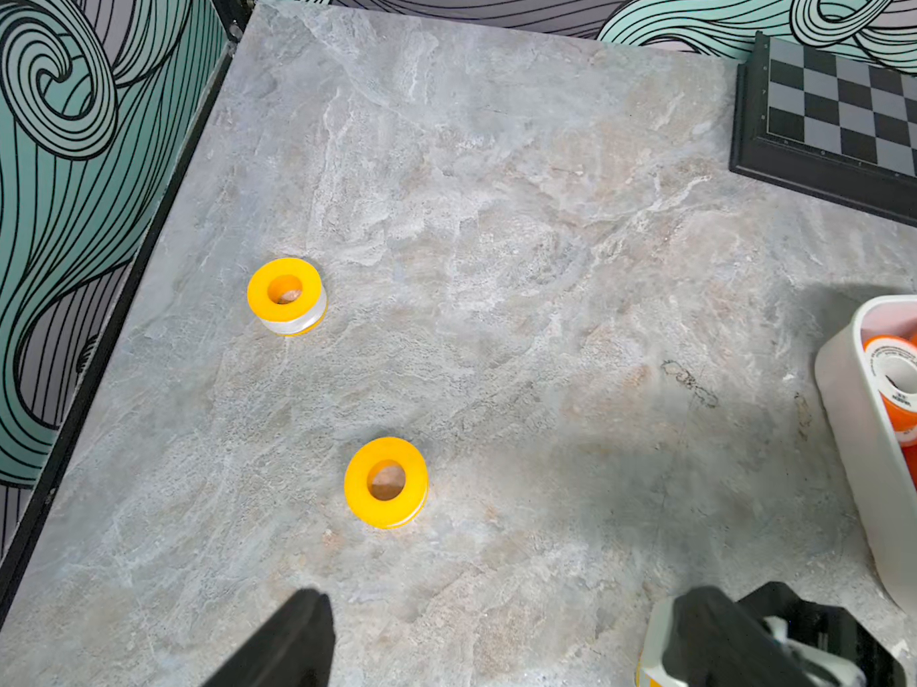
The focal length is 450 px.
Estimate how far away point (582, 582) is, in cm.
33.0
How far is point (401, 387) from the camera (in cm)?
38.2
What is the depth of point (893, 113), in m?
0.504
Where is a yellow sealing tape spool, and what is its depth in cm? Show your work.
Pixel: (388, 451)
Edge pixels: (345, 482), (428, 482)
Size in pixels = 428 - 345 = 83 px
True size ≈ 6.0 cm
Depth = focal length · true size / size in pixels = 450 · 6.0 / 83 = 32.5 cm
